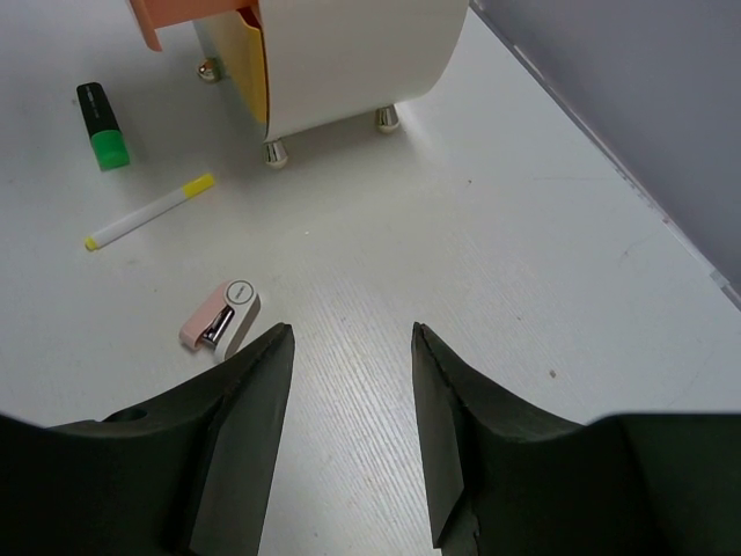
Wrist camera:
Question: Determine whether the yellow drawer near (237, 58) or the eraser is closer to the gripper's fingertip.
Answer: Nearer: the eraser

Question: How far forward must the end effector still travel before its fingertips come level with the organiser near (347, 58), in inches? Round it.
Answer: That'd be 10 inches.

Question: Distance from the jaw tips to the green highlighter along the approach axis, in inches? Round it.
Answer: 12 inches forward.

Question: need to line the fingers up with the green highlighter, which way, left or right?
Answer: Left, I think.

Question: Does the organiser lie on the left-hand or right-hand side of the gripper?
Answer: I'd say left.

